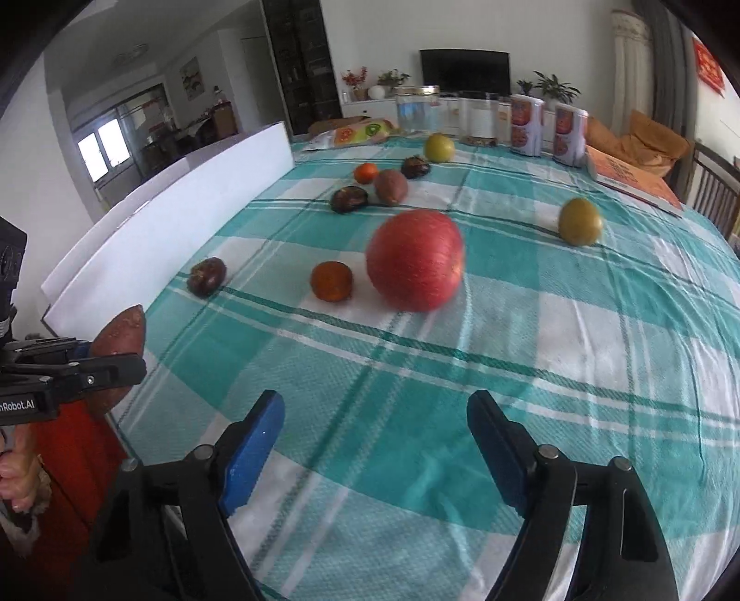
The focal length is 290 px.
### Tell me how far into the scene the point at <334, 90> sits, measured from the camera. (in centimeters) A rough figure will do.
238 cm

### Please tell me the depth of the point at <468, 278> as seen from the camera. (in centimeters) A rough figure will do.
21 cm

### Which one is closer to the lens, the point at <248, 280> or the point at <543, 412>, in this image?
the point at <543, 412>

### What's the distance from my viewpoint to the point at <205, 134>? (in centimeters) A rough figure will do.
300 cm

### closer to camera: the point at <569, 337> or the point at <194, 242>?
the point at <569, 337>

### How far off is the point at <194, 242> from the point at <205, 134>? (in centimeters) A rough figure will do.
438 cm

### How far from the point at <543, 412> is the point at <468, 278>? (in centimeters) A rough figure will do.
12 cm

